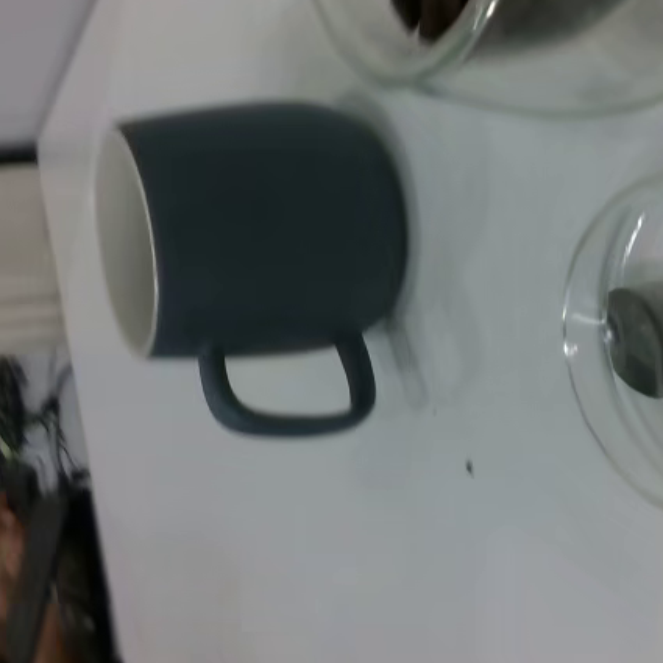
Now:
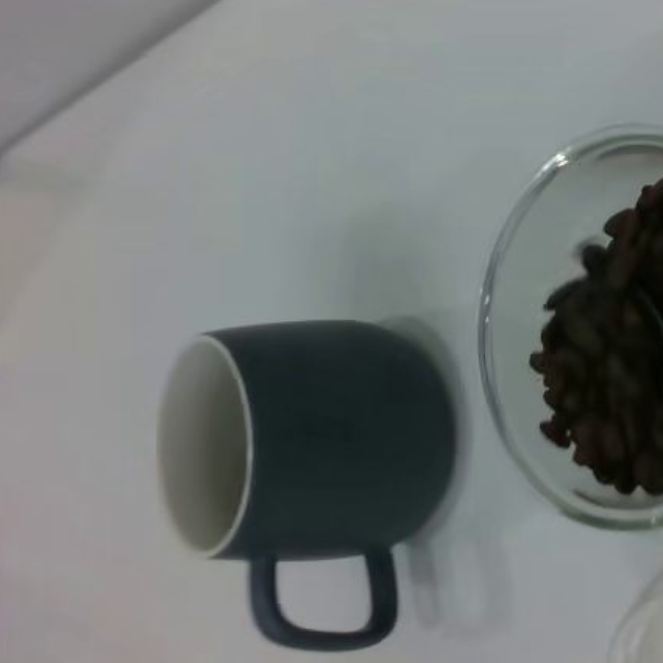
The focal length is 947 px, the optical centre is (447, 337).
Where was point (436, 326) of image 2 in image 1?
[364, 92]
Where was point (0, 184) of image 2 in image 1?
[44, 165]
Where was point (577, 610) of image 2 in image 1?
[535, 325]
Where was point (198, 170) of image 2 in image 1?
[165, 54]
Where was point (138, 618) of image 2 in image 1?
[215, 522]
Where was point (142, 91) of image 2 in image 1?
[114, 4]
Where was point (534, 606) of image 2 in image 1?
[499, 341]
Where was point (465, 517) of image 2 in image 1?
[427, 279]
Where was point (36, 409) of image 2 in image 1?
[110, 362]
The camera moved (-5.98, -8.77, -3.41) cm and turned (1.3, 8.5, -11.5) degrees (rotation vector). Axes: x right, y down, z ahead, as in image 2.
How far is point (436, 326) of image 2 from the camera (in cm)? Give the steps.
Same point in image 1: (364, 92)
Lens distortion: small
Corrected for the turn = (364, 92) rotated by (-1.3, -8.5, 11.5) degrees = (271, 84)
Shift in y = 84 - 326 = -242 px
Pixels from centre = 84 - 337 = -253 px
Depth = (focal length * move down - pixels from centre * move ahead) / shift = (947 * (-8.77) - (-253) * (-3.41)) / (-242) = (-8305.19 - 862.73) / (-242) = -9167.92 / (-242) = 37.9 cm
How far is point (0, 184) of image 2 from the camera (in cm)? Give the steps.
Same point in image 1: (44, 165)
Lens distortion: small
Corrected for the turn = (44, 165) rotated by (-1.3, -8.5, 11.5) degrees = (-86, 78)
Shift in y = 78 - 184 = -106 px
Pixels from centre = 78 - 337 = -259 px
Depth = (focal length * move down - pixels from centre * move ahead) / shift = (947 * (-8.77) - (-259) * (-3.41)) / (-106) = (-8305.19 - 883.19) / (-106) = -9188.38 / (-106) = 86.7 cm
